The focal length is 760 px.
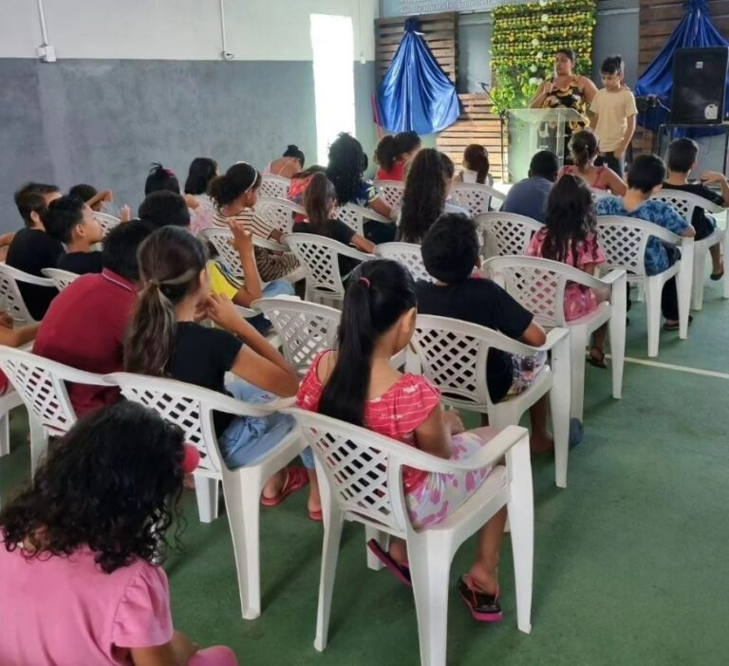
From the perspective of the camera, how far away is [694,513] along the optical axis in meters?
2.54

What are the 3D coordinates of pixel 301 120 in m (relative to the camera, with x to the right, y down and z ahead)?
(-0.74, -2.48, 8.83)

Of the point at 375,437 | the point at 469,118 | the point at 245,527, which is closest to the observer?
the point at 375,437

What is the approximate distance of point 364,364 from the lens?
5.83 feet

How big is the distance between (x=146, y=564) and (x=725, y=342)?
3.67 metres

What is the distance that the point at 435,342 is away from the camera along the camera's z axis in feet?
8.07

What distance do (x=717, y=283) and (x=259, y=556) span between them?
13.4 ft

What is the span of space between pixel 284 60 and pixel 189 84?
5.04 ft

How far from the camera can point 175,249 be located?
209cm

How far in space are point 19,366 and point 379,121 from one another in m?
8.45

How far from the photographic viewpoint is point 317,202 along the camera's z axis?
376 centimetres

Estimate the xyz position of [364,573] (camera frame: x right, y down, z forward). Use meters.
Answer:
(0.00, 0.74, 2.34)

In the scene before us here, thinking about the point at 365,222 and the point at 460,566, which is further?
the point at 365,222

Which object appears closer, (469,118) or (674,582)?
(674,582)

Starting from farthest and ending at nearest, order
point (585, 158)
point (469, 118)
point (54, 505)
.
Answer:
point (469, 118) → point (585, 158) → point (54, 505)

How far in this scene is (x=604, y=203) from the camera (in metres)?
3.96

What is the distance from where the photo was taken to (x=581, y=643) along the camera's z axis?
200cm

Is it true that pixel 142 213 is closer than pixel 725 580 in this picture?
No

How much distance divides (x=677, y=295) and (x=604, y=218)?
83 centimetres

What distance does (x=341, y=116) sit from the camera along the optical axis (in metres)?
9.71

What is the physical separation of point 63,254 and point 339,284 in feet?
4.31

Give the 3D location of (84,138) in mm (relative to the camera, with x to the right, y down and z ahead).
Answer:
(-2355, -1635, 6367)

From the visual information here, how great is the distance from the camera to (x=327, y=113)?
9.46 metres
